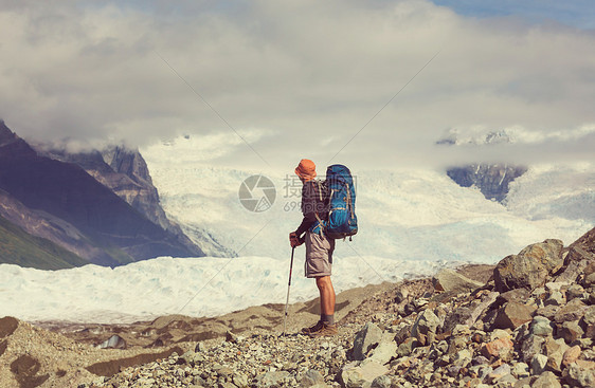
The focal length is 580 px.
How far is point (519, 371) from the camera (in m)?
6.484
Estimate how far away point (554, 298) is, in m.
7.938
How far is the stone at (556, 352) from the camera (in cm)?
634.4
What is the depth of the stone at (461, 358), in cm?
715.2
